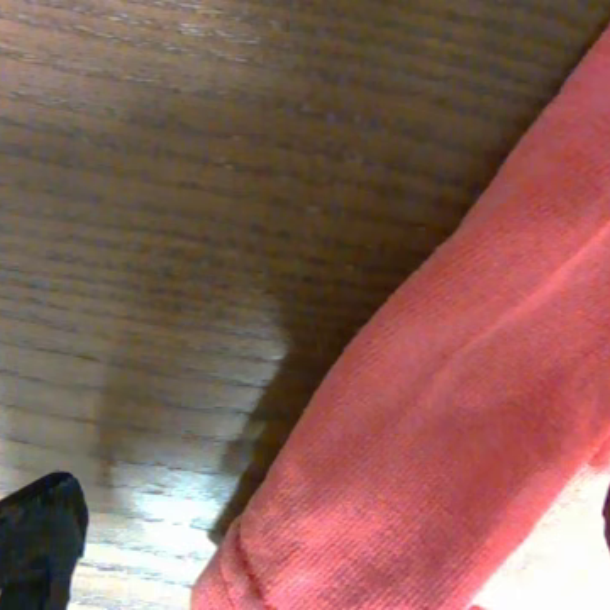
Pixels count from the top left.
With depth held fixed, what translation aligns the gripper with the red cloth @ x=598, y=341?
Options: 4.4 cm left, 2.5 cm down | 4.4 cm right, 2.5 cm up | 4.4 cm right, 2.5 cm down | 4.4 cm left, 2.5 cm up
4.4 cm right, 2.5 cm up
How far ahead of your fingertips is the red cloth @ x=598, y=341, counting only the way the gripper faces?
1.2 cm.
